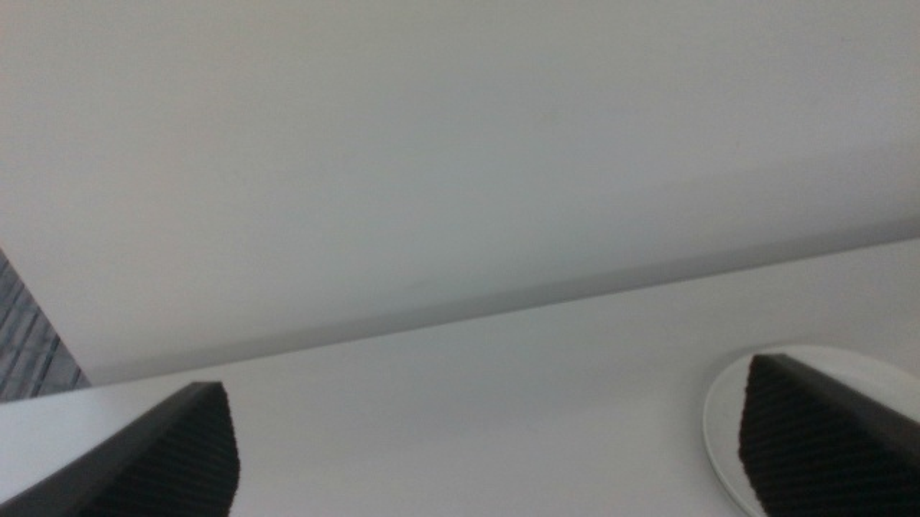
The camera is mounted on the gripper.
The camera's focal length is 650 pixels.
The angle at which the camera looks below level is 39°.
